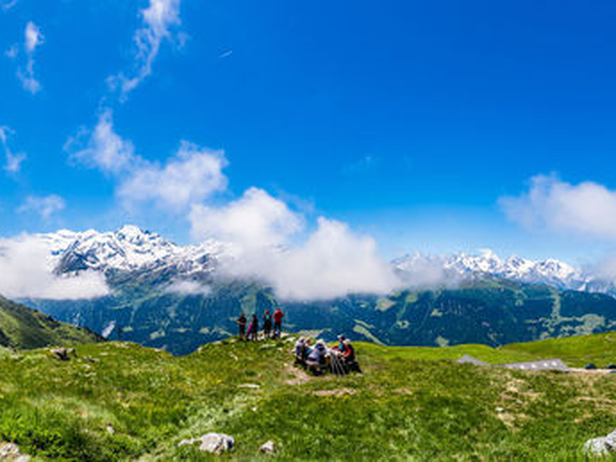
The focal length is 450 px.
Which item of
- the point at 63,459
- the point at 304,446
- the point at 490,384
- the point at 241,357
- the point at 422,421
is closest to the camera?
the point at 63,459

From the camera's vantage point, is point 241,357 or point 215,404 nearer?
point 215,404

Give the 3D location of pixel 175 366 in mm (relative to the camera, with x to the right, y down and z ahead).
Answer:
(-10120, 10334, 33819)

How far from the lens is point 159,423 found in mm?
18144

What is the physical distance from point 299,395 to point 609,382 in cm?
1967

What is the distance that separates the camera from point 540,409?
2295cm

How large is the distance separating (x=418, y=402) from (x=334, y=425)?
20.6 ft

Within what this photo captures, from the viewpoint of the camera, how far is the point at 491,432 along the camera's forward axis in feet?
62.4

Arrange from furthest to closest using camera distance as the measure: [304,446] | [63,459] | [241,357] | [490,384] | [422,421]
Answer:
[241,357] > [490,384] > [422,421] > [304,446] > [63,459]

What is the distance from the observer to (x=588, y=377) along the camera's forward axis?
3187cm

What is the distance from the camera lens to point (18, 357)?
31.1 meters

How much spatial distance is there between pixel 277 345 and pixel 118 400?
78.7 feet

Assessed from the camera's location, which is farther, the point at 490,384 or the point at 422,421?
the point at 490,384

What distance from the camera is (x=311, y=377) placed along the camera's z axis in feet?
106

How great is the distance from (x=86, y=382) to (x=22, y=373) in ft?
17.2

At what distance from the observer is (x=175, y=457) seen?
14.3m

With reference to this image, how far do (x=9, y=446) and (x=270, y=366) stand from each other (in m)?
24.0

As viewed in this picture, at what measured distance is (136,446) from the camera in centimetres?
1505

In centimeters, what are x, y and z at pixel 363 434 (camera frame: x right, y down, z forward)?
(215, 815, 1825)

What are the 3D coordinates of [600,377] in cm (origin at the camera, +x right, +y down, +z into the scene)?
(1965, 991, 3179)

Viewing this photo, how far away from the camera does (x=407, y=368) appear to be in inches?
1397

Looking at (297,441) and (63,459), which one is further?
(297,441)

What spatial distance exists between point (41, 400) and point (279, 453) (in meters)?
9.19
